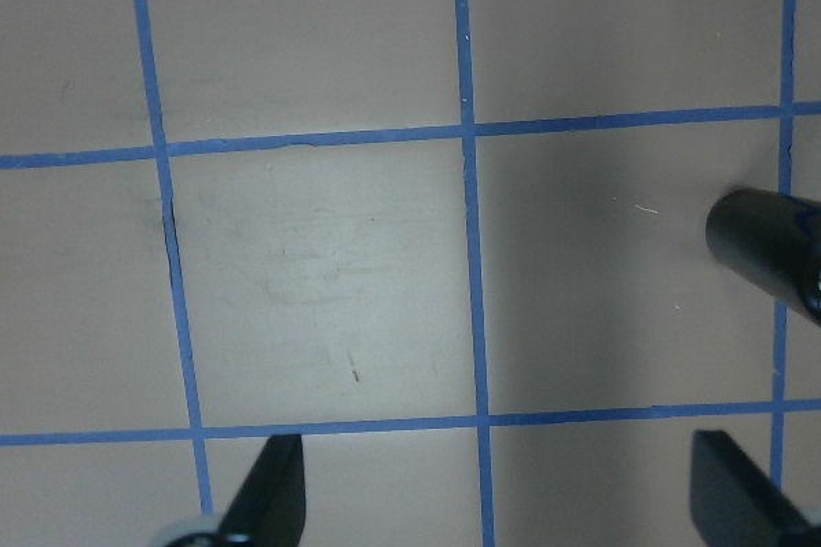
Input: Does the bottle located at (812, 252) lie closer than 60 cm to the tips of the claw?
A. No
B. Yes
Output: B
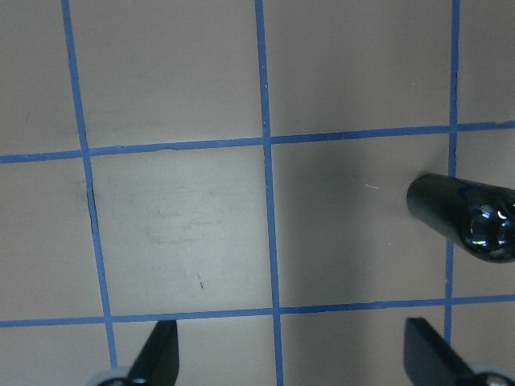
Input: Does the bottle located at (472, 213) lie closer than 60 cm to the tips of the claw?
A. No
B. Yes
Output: B
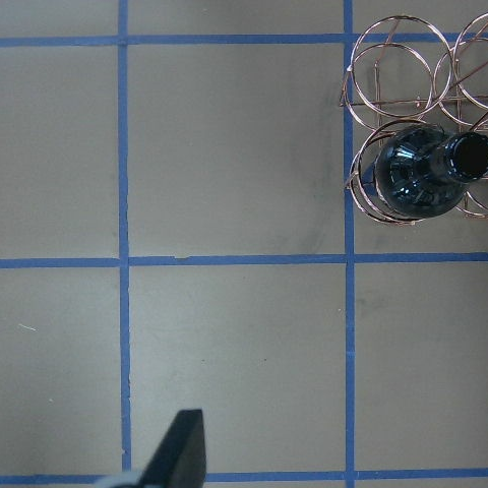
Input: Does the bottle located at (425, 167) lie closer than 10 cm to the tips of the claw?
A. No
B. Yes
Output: A
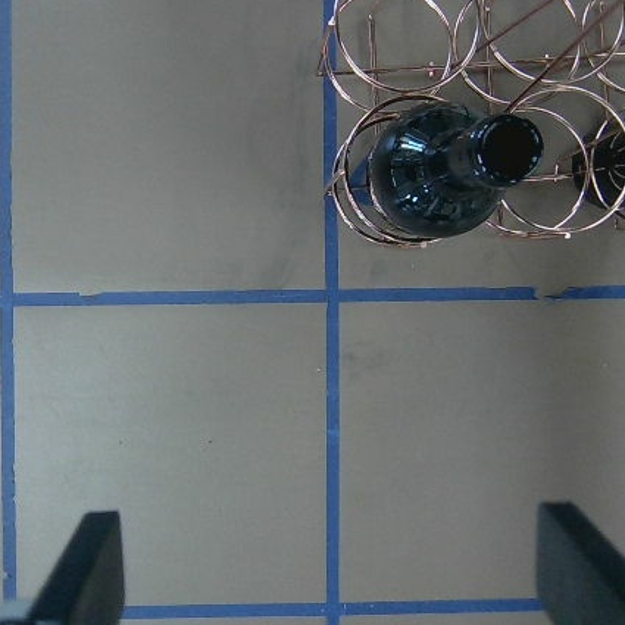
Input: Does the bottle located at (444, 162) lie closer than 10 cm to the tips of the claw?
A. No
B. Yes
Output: A
